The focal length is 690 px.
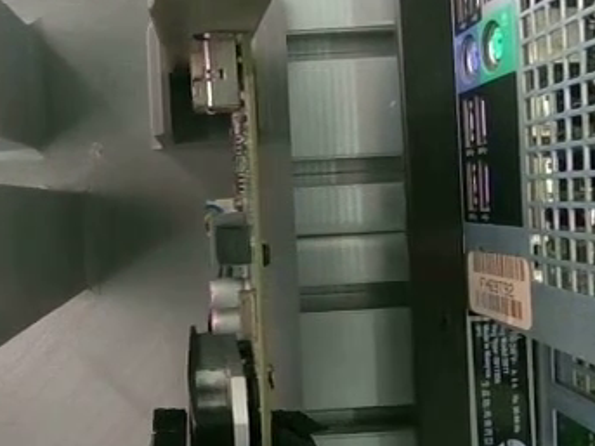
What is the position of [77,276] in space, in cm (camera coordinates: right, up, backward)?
(-6.3, -1.6, -19.1)

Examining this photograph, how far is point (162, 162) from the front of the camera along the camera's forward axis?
0.685ft

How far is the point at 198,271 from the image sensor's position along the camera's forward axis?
211mm

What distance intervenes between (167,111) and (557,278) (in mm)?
99

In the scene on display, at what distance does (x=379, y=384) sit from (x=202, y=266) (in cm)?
6.9

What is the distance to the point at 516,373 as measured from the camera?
0.685ft

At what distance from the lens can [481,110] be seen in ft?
0.620

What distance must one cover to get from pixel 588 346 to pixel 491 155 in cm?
5.8

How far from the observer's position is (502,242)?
18.1 cm

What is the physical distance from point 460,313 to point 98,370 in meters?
0.111

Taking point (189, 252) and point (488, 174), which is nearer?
point (488, 174)

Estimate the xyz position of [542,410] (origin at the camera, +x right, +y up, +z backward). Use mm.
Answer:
(70, -54, -208)

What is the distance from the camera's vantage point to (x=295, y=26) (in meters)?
0.218

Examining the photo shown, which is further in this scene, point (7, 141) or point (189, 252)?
point (189, 252)

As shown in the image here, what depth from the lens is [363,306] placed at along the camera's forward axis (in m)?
0.224

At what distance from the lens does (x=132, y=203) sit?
20.8cm

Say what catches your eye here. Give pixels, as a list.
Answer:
- upright gpu (228,299)

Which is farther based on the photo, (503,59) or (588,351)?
(503,59)
